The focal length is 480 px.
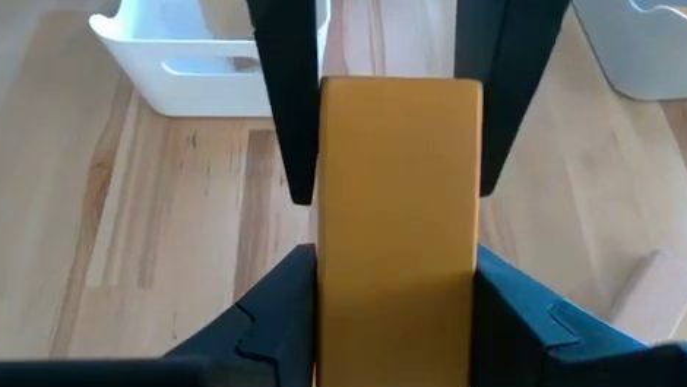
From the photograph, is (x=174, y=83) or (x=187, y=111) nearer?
(x=174, y=83)

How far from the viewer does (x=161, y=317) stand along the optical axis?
0.897 ft

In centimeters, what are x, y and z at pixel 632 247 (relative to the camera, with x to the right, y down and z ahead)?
(18.9, 3.5, 31.1)

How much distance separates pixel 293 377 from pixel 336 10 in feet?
1.20

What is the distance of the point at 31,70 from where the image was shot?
1.146 ft

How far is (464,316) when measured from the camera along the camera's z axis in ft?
0.29

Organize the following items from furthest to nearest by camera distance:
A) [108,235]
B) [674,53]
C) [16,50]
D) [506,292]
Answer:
[16,50] > [674,53] > [108,235] > [506,292]

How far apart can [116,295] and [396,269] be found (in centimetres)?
24.2

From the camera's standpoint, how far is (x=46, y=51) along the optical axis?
1.177ft

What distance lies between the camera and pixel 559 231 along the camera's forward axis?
31.2cm

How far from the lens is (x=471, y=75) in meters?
0.10

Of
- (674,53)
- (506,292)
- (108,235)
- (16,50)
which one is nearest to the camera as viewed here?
(506,292)

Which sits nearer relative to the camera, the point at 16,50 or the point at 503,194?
the point at 503,194

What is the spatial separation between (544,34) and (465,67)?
0.02 m

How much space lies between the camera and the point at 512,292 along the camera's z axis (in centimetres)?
8.0

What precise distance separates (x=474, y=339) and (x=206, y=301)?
8.75 inches

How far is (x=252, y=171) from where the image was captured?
0.32 metres

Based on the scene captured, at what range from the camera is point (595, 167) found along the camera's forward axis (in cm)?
33.7

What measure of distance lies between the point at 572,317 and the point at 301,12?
6.9cm

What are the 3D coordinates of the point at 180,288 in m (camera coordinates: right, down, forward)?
(-0.097, 0.057, 0.282)

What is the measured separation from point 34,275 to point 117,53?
14.1cm

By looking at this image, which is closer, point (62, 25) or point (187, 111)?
point (187, 111)

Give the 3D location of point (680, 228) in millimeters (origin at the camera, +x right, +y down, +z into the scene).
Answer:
(226, 24, 319)
